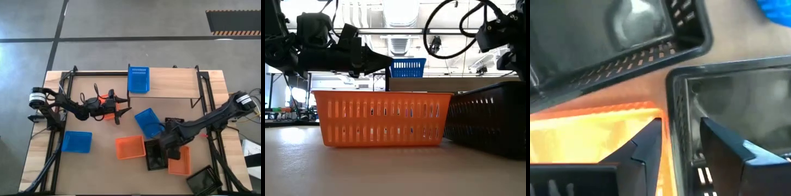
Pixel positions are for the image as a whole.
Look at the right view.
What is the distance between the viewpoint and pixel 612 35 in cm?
14.7

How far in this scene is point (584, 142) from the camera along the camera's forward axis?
0.577 ft

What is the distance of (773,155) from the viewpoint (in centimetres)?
6.1

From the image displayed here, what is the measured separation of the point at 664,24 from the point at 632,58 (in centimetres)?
3.8

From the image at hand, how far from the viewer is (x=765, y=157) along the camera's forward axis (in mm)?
60

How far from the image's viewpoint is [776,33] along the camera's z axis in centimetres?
14.0

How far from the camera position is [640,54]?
0.457ft

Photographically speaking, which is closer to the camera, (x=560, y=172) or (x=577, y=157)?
(x=560, y=172)

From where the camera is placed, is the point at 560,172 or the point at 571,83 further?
the point at 571,83

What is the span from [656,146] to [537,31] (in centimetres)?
14.3

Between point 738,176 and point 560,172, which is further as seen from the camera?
point 738,176

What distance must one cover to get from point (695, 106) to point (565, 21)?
0.130 m

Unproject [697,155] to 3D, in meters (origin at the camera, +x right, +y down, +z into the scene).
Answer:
(0.038, 0.059, 0.177)

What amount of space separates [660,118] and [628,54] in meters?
0.074

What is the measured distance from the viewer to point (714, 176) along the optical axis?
8.4cm

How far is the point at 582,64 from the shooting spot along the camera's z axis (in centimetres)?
15.5

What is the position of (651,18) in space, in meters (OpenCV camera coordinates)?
(-0.007, -0.063, 0.141)
